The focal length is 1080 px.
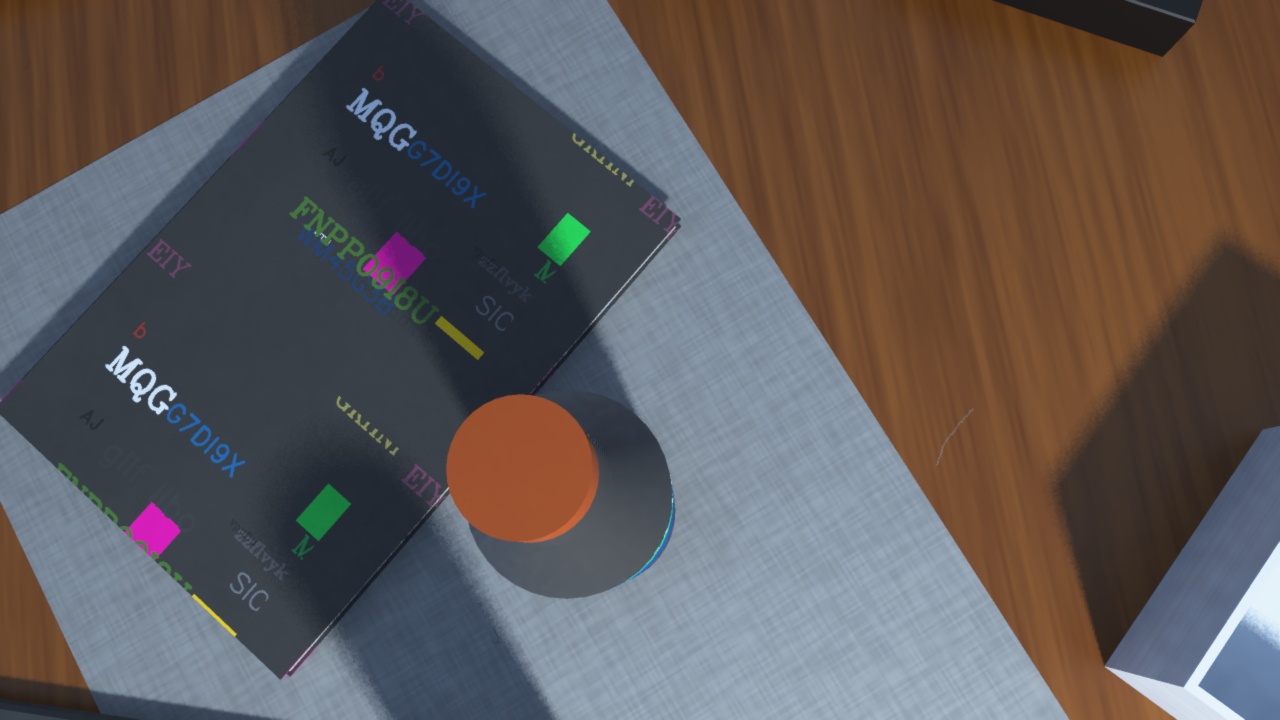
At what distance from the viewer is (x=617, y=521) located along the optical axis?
27.9 cm

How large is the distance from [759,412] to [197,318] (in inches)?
9.47

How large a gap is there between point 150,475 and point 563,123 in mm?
229

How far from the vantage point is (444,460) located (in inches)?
17.42

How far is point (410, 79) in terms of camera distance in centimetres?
47.3

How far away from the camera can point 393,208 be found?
1.518 ft

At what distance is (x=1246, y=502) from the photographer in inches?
16.21

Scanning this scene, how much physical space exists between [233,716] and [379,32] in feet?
0.971

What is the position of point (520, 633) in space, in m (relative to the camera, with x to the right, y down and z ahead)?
(-0.049, 0.111, 0.441)

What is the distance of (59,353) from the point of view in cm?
45.7

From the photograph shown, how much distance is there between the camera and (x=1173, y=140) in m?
0.466

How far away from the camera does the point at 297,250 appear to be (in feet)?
1.512

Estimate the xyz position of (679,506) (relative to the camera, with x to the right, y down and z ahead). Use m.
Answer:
(0.016, 0.061, 0.447)

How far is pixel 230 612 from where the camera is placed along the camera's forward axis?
0.435 meters

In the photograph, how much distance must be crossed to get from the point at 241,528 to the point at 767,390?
22.4 cm

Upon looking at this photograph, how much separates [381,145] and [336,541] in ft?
0.556

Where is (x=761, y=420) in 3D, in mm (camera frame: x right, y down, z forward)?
(51, 25, 452)

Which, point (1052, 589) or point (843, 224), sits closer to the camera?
point (1052, 589)

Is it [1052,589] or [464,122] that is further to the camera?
[464,122]

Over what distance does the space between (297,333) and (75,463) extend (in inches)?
4.15
